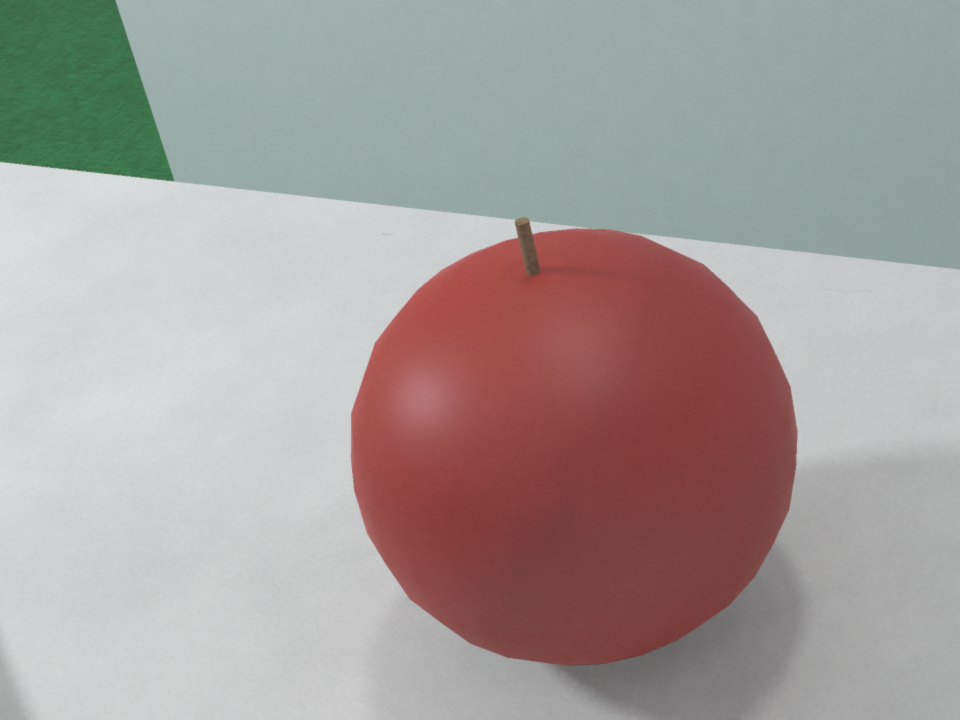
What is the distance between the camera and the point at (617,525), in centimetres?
34.0 centimeters.
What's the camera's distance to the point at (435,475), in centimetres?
34.7 centimeters.
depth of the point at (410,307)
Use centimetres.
36.9 centimeters.
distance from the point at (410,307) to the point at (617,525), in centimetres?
5.8 centimeters.
